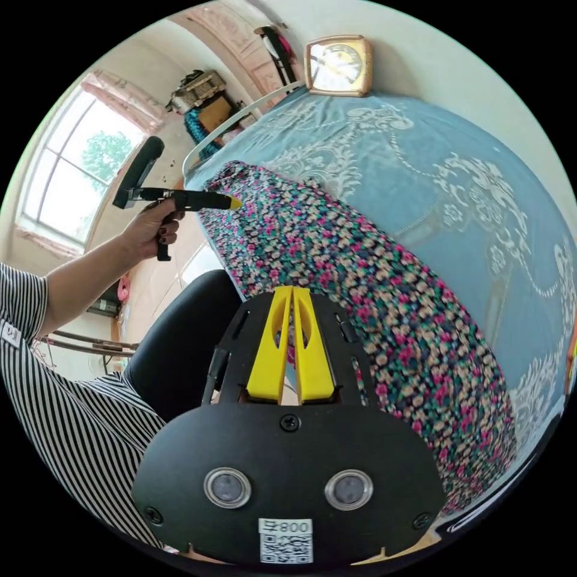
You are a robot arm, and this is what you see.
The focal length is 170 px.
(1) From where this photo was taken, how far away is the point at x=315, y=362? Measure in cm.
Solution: 7.1
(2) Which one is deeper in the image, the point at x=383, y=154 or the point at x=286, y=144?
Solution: point at x=286, y=144
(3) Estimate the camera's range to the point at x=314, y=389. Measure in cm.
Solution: 6.1
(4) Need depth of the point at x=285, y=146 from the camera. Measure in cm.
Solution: 48.4
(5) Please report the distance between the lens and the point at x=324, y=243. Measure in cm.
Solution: 31.8
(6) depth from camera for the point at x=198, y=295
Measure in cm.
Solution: 36.8
